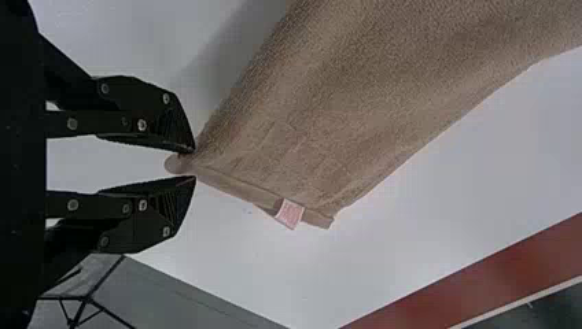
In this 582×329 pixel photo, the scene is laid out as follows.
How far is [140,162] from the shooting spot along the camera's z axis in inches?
9.59

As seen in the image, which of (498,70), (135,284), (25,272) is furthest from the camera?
(135,284)

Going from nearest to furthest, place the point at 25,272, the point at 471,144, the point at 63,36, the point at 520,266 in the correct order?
the point at 25,272 → the point at 63,36 → the point at 471,144 → the point at 520,266

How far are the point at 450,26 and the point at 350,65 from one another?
2.75 inches

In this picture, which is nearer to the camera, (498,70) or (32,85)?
(32,85)

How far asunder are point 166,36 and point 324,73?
10.5cm

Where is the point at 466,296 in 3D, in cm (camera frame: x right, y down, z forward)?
(124.2, 97.5, 215.1)

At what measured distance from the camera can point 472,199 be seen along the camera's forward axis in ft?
1.001

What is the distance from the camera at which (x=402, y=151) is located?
0.247 meters

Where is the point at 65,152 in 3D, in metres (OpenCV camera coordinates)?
(-0.181, -0.008, 0.232)

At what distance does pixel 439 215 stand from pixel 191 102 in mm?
270

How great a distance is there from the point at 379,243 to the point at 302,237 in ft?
0.292

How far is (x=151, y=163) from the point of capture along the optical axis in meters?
0.245

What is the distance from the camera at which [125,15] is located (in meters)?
0.181

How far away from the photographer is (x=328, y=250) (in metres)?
0.333

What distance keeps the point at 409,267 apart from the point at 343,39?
29.7 centimetres

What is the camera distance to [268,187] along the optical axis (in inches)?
9.76

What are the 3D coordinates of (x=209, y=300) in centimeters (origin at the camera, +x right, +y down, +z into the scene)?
(-52.6, 84.2, 180.9)

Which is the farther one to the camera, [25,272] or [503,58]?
[503,58]

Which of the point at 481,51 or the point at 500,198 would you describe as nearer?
the point at 481,51

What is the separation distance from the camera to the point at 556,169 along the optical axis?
0.950 ft

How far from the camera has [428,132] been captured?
23.9 centimetres

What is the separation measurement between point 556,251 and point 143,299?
2.605 meters
